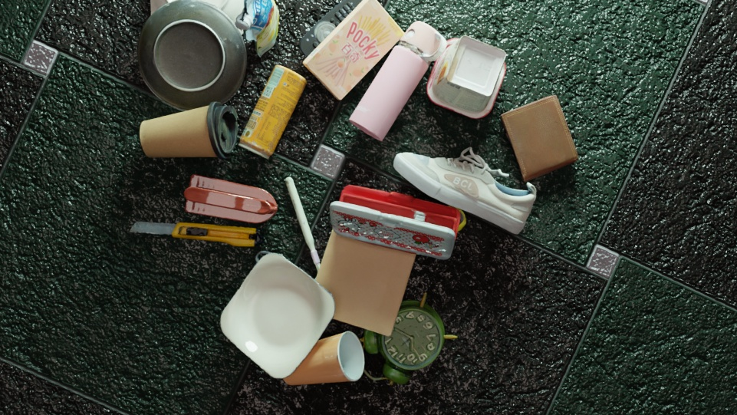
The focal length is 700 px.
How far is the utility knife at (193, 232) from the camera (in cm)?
116.4
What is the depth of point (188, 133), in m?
1.083
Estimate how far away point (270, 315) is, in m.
1.115
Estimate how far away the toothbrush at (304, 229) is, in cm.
117.2
